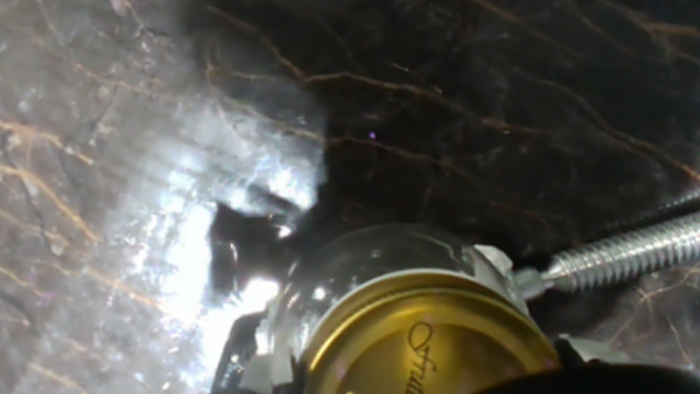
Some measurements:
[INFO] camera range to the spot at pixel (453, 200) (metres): 0.274
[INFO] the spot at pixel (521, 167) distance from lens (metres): 0.275
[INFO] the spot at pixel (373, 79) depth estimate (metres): 0.270
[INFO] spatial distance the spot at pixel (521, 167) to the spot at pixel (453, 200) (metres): 0.027
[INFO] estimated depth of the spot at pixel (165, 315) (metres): 0.272
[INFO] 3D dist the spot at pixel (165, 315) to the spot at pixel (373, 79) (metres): 0.115
